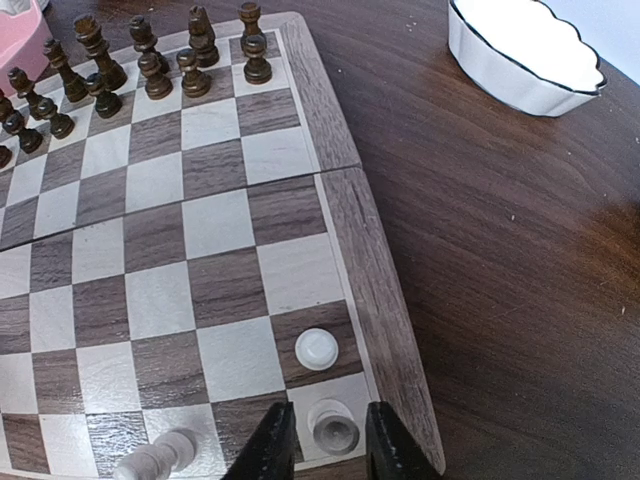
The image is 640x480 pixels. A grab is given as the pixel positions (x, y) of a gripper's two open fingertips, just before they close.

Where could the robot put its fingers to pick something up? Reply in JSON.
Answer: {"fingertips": [[226, 74], [288, 64]]}

